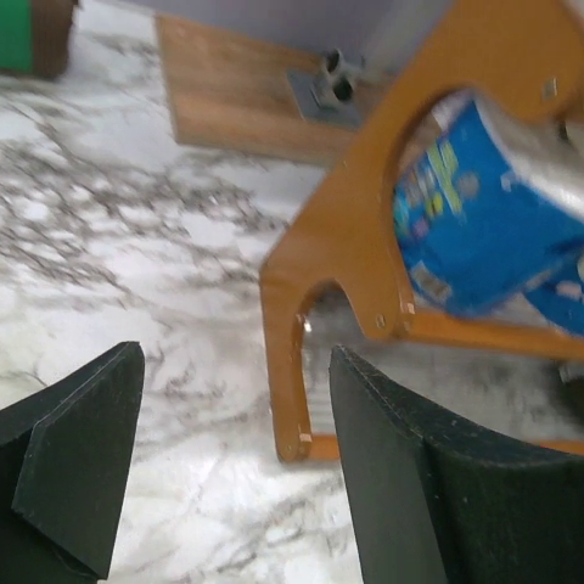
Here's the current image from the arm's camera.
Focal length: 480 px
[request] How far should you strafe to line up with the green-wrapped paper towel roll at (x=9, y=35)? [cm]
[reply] 20.6 to the left
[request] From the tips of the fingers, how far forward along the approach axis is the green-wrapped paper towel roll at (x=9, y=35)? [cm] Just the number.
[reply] 36.1
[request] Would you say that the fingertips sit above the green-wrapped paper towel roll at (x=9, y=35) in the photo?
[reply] no
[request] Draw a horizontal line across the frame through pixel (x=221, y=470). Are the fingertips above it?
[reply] yes
